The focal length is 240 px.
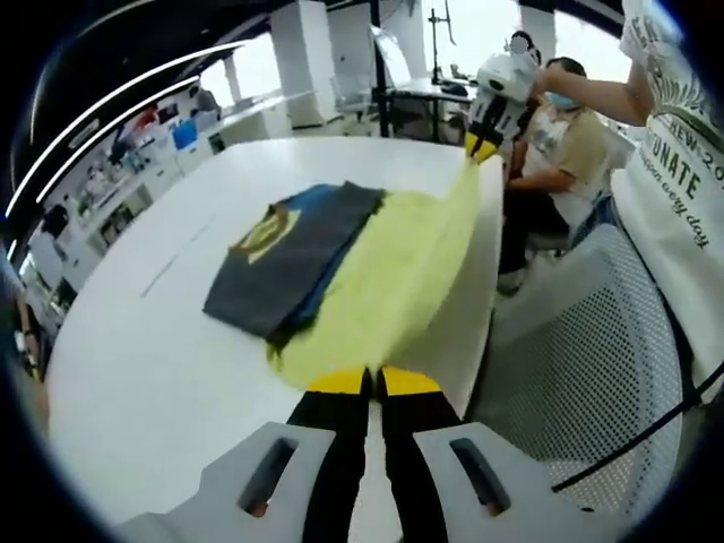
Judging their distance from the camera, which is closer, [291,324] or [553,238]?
[291,324]

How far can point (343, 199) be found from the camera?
41.7 cm

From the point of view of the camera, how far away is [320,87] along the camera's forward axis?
319.8 cm

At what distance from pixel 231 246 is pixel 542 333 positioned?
0.469 metres

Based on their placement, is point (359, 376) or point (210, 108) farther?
point (210, 108)

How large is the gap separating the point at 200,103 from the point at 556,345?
5032mm

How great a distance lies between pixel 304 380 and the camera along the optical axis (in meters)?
0.217

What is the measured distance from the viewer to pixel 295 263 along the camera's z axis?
12.79 inches

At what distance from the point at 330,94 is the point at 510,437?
4.662 meters

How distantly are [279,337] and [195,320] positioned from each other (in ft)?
0.521

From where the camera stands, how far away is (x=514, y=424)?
6.20 inches

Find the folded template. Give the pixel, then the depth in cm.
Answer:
(294, 260), 32.8 cm

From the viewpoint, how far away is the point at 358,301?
0.278 metres

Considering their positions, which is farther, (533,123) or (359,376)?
(533,123)

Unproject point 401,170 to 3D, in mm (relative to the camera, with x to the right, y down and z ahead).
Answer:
(62, -211, 498)

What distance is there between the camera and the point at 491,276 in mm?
284

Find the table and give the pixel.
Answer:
[147,373]

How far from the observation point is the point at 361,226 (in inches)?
14.57

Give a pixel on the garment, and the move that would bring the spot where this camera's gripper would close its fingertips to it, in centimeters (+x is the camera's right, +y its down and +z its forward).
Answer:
(390,272), offset (2.5, -4.3, 17.9)

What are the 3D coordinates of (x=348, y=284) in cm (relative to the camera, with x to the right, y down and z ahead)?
(-2.9, 2.2, 29.6)
